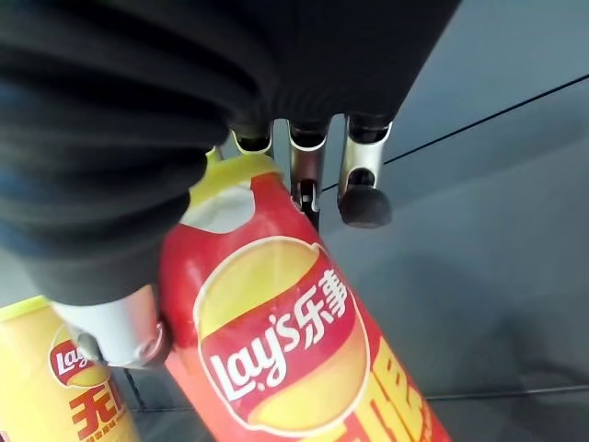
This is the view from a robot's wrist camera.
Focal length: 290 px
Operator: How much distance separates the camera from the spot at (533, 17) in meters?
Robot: about 0.189 m
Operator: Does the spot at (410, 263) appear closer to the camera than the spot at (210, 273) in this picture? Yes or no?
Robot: no
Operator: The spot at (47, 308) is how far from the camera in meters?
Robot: about 0.166 m
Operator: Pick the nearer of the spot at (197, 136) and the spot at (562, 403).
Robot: the spot at (197, 136)
